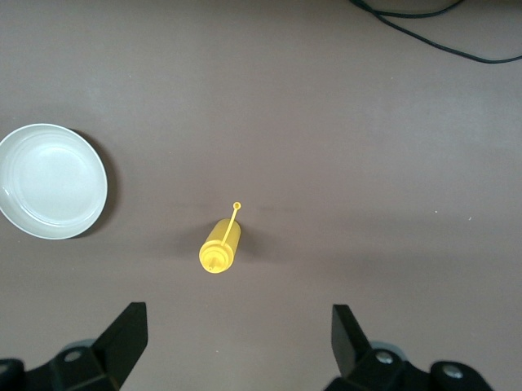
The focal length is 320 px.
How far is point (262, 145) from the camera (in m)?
0.547
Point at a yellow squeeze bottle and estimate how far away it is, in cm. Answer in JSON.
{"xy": [220, 246], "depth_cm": 42.4}
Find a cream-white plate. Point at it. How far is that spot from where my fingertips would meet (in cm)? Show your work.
Where the fingertips would meet: at (242, 311), depth ~ 16.4 cm
Cream-white plate: at (53, 178), depth ~ 55.0 cm
Forward = object depth - fingertip depth = 55.0 - 16.4 = 38.6 cm
Right of the fingertips ~ -35.8 cm
Down from the fingertips ~ -9.2 cm
Distance = sqrt(forward**2 + right**2 + down**2) = sqrt(38.6**2 + (-35.8)**2 + (-9.2)**2) = 53.4 cm
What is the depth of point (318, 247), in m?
0.576
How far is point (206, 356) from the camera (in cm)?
61.3
